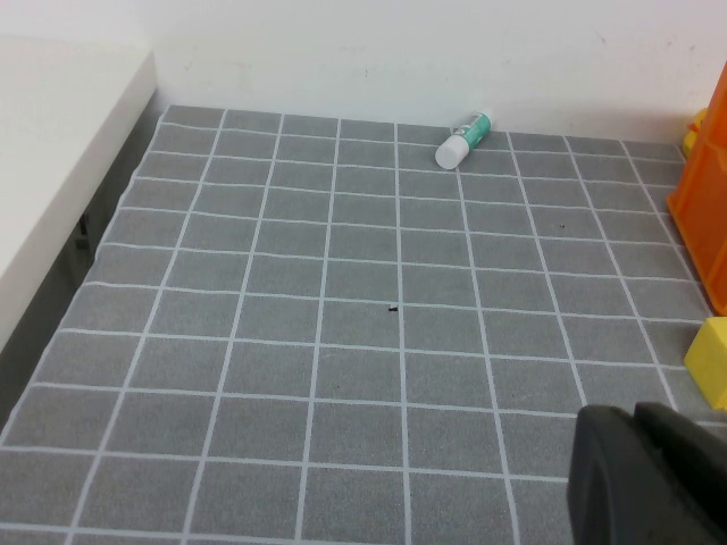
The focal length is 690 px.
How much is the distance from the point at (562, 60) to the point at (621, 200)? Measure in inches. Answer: 4.7 inches
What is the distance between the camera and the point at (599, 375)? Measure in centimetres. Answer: 37.4 centimetres
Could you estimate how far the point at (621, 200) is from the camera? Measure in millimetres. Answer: 510 millimetres
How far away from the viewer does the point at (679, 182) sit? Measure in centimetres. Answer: 48.9 centimetres
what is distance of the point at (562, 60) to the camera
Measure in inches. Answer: 21.0 inches
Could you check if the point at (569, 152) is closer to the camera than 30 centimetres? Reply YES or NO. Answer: NO
